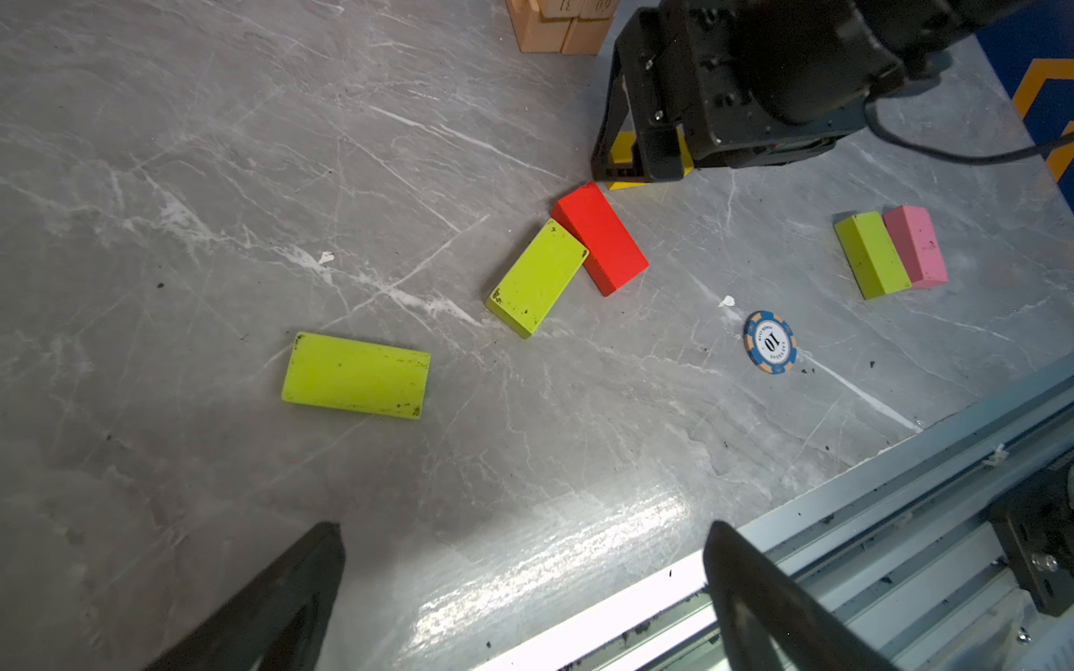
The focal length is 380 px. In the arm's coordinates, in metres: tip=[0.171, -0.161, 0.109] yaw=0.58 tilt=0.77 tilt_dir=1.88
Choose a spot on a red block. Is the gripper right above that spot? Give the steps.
Red block: at (583, 213)
Spot straight below the gripper: (468, 494)
Offset right in the image ≈ 0.061 m
Offset up in the image ≈ 0.146 m
Image right, in the arm's axes = (cos(yaw), sin(yaw)) = (cos(0.58), sin(0.58)) = (0.836, 0.548)
Image up, in the arm's axes = (-sin(yaw), cos(yaw)) = (-0.548, 0.836)
Move = offset right · image right + offset up · image up = 0.061 · (0.836, 0.548) + 0.146 · (-0.548, 0.836) = (-0.029, 0.155) m
Target = tip + move = (0.171, -0.161) + (-0.029, 0.155) = (0.142, -0.006) m
Distance to move = √((-0.029)² + 0.155²) = 0.158 m
Lined up (within 0.02 m)? 0.158 ≥ 0.02, so no
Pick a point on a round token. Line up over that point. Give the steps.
Round token: at (769, 336)
Spot straight below the gripper: (468, 494)
Offset right in the image ≈ 0.199 m
Offset up in the image ≈ 0.086 m
Image right, in the arm's axes = (cos(yaw), sin(yaw)) = (cos(0.58), sin(0.58)) = (0.836, 0.548)
Image up, in the arm's axes = (-sin(yaw), cos(yaw)) = (-0.548, 0.836)
Move = offset right · image right + offset up · image up = 0.199 · (0.836, 0.548) + 0.086 · (-0.548, 0.836) = (0.119, 0.181) m
Target = tip + move = (0.171, -0.161) + (0.119, 0.181) = (0.290, 0.020) m
Distance to move = √(0.119² + 0.181²) = 0.217 m
Lined up to begin with (within 0.02 m)? 0.217 ≥ 0.02, so no
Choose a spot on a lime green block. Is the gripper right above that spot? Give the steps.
Lime green block: at (356, 376)
Spot straight below the gripper: (468, 494)
Offset right in the image ≈ -0.055 m
Offset up in the image ≈ 0.051 m
Image right, in the arm's axes = (cos(yaw), sin(yaw)) = (cos(0.58), sin(0.58)) = (0.836, 0.548)
Image up, in the arm's axes = (-sin(yaw), cos(yaw)) = (-0.548, 0.836)
Move = offset right · image right + offset up · image up = -0.055 · (0.836, 0.548) + 0.051 · (-0.548, 0.836) = (-0.074, 0.012) m
Target = tip + move = (0.171, -0.161) + (-0.074, 0.012) = (0.097, -0.149) m
Distance to move = √((-0.074)² + 0.012²) = 0.075 m
Lined up (within 0.02 m)? 0.075 ≥ 0.02, so no
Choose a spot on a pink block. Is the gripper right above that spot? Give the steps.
Pink block: at (908, 222)
Spot straight below the gripper: (468, 494)
Offset right in the image ≈ 0.337 m
Offset up in the image ≈ 0.179 m
Image right, in the arm's axes = (cos(yaw), sin(yaw)) = (cos(0.58), sin(0.58)) = (0.836, 0.548)
Image up, in the arm's axes = (-sin(yaw), cos(yaw)) = (-0.548, 0.836)
Move = offset right · image right + offset up · image up = 0.337 · (0.836, 0.548) + 0.179 · (-0.548, 0.836) = (0.184, 0.334) m
Target = tip + move = (0.171, -0.161) + (0.184, 0.334) = (0.355, 0.173) m
Distance to move = √(0.184² + 0.334²) = 0.381 m
Lined up (within 0.02 m)? 0.381 ≥ 0.02, so no
